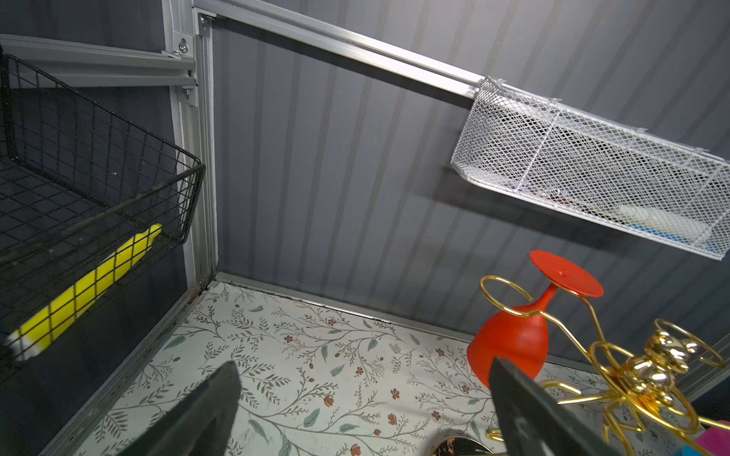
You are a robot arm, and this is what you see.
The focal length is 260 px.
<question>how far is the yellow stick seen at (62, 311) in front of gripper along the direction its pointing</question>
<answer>approximately 57 mm</answer>
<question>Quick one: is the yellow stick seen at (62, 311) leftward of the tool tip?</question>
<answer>yes</answer>
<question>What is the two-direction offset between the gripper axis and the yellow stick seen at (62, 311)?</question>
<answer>left: 181 mm / down: 22 mm</answer>
